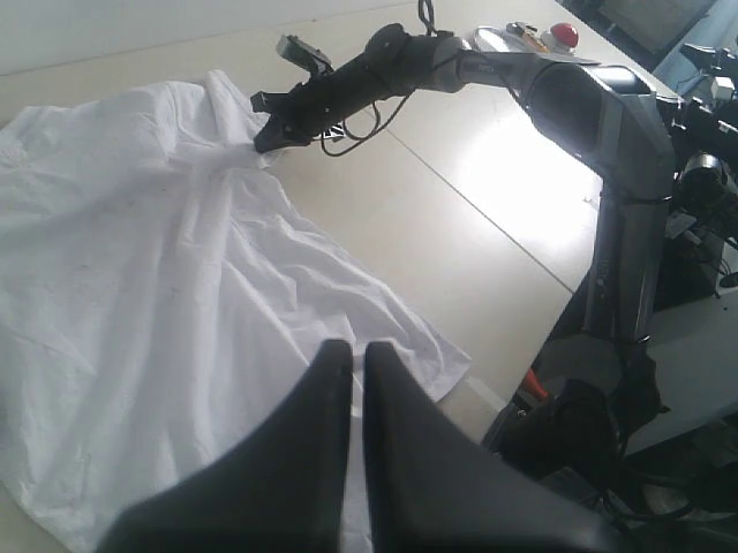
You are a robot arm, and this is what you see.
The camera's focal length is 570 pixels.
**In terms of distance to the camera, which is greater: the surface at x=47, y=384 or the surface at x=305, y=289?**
The surface at x=305, y=289.

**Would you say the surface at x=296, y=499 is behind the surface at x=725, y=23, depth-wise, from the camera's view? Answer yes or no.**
No.

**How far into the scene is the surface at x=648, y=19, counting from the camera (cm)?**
295.5 cm.

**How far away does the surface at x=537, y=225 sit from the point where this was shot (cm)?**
103.4 cm.

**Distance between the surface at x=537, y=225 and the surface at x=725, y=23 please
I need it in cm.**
246.7 cm.

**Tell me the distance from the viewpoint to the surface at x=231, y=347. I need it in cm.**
59.9 cm.

